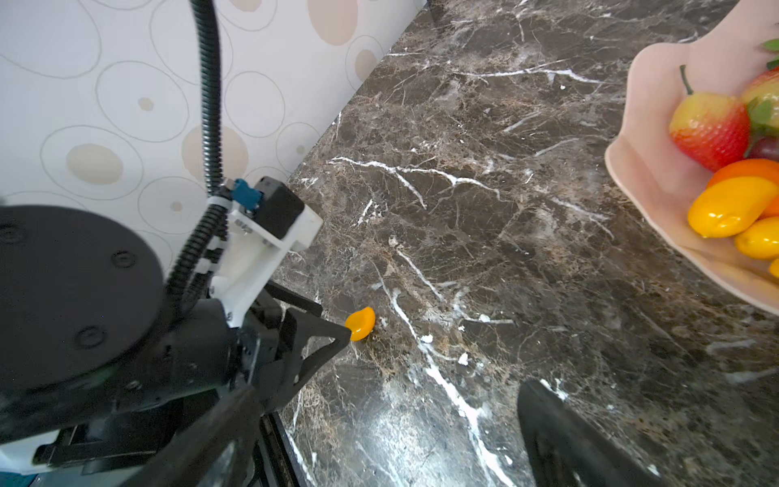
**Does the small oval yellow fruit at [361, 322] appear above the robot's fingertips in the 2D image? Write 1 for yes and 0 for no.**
1.

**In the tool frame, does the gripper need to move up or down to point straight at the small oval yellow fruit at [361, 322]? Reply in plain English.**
To aim directly at the small oval yellow fruit at [361, 322], the end effector must shift, in its own frame, down.

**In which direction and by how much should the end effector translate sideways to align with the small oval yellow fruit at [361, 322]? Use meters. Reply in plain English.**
With respect to the gripper tips, the lateral displacement of the small oval yellow fruit at [361, 322] is 0.028 meters left.

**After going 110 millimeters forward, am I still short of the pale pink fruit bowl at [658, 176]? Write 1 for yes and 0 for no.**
1

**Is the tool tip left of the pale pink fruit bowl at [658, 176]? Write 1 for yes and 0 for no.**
1

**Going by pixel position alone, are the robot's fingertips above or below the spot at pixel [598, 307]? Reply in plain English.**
In the 2D image, the robot's fingertips are below the spot at pixel [598, 307].

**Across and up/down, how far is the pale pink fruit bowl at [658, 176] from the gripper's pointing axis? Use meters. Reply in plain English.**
In the tool frame, pointing the fingers straight at the pale pink fruit bowl at [658, 176] calls for a shift of 0.205 meters right and 0.035 meters up.

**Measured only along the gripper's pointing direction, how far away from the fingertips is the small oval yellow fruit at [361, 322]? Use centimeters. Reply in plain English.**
Only counting the approach direction, the small oval yellow fruit at [361, 322] is forward of the fingertip plane by 16.4 centimeters.

